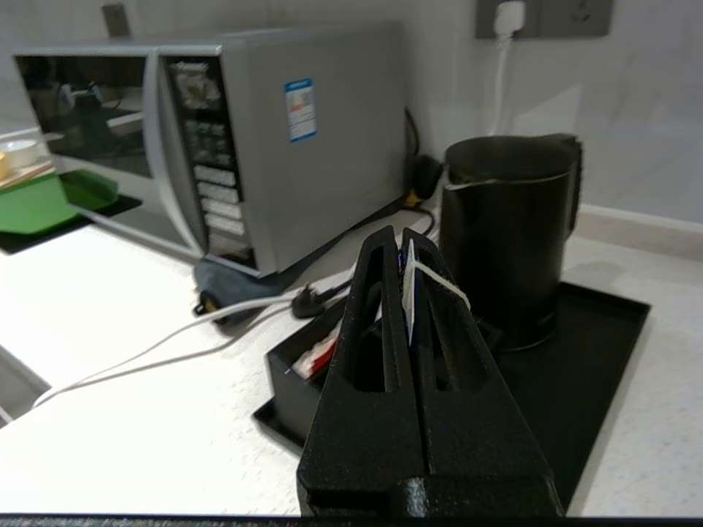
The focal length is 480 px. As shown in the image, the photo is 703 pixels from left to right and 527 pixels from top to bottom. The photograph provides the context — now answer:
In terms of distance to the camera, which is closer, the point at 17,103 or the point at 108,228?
the point at 108,228

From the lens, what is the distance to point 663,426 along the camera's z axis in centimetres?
38.1

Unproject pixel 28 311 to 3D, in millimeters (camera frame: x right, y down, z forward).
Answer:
(-408, 61, 604)

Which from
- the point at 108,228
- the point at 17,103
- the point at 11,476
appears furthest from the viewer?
the point at 17,103

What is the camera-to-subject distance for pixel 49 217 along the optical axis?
2.703 ft

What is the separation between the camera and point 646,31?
53.3cm

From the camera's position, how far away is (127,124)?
596mm

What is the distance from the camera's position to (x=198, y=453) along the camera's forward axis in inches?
15.35

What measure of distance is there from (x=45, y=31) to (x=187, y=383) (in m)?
1.32

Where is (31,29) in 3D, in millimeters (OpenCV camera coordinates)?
(-861, -631, 1296)

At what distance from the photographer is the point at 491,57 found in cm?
64.5

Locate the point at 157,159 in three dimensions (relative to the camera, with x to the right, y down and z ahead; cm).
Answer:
(-22.3, -11.9, 55.1)

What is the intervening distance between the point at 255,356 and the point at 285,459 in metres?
0.14

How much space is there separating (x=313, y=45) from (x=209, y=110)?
142mm

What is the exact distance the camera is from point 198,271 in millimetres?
609

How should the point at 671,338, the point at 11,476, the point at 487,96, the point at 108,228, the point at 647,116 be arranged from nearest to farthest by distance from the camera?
the point at 11,476 → the point at 671,338 → the point at 647,116 → the point at 487,96 → the point at 108,228

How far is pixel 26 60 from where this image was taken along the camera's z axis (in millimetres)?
679

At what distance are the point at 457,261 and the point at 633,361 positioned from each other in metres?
0.19

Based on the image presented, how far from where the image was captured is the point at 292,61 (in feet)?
1.70

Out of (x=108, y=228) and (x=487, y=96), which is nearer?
(x=487, y=96)

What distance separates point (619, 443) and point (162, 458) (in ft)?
1.20

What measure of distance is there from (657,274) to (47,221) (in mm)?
922

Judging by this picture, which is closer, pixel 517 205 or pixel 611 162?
pixel 517 205
